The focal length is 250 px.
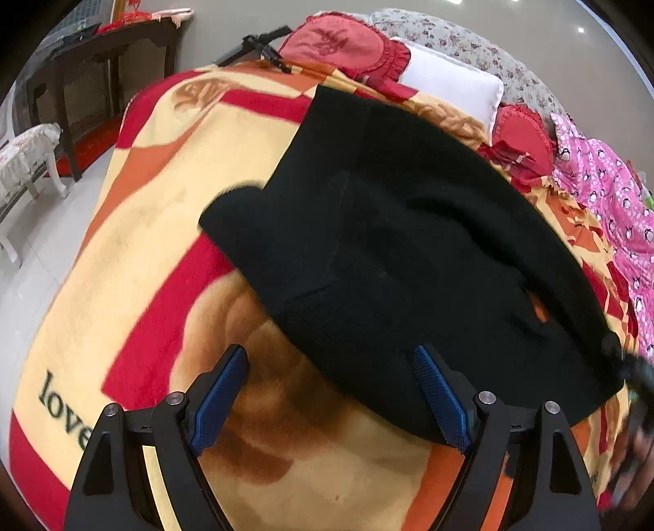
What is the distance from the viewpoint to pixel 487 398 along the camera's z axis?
0.226ft

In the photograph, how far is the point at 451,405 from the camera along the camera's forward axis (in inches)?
2.86

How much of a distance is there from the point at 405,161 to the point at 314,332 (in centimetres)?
14.9

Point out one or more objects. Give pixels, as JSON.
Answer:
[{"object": "dark wooden desk", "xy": [102, 52]}, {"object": "white pillow", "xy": [449, 87]}, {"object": "pink patterned quilt", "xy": [605, 195]}]

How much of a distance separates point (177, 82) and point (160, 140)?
8.95 inches

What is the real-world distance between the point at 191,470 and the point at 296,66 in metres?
0.786

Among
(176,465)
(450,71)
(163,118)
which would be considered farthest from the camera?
(450,71)

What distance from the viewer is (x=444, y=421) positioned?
0.076 m

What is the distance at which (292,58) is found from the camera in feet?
1.750

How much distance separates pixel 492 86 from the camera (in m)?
0.579

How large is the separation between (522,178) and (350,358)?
82.7cm

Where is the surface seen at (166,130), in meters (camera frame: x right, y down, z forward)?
(-0.280, -0.250, 0.322)

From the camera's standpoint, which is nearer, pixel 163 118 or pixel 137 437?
pixel 137 437

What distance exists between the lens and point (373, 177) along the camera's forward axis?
180 millimetres

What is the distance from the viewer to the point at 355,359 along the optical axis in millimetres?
112

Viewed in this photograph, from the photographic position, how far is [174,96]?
0.347 m

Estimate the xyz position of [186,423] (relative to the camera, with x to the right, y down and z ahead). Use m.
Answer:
(-0.045, 0.047, 0.061)

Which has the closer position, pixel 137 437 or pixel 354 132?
pixel 137 437
